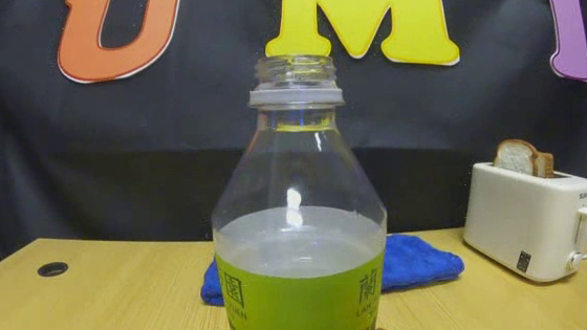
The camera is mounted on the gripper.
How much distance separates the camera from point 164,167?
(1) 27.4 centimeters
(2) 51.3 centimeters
(2)

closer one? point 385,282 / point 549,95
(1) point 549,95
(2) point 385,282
(2)

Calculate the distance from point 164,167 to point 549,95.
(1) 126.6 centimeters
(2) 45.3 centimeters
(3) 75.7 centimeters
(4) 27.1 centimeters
(3)

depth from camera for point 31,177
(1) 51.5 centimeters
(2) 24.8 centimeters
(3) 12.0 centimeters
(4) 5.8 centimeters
(1)

